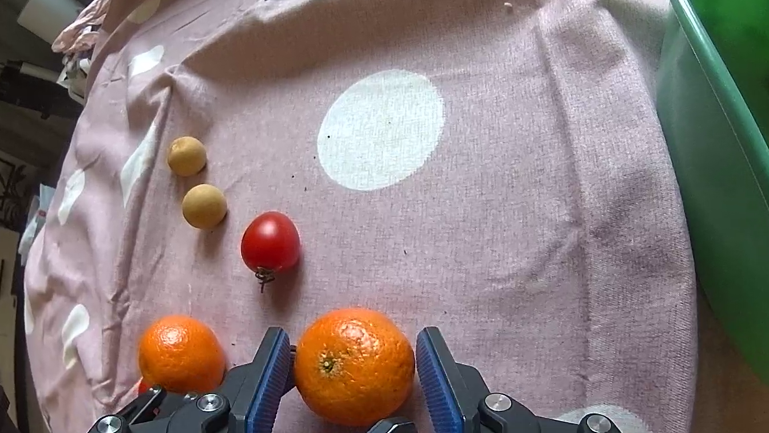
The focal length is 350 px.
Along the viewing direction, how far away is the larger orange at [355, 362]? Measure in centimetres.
10.4
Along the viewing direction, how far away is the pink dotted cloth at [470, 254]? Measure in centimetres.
13.1
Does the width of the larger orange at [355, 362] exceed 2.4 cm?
Yes.
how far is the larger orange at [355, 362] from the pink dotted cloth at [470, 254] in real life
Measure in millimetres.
61
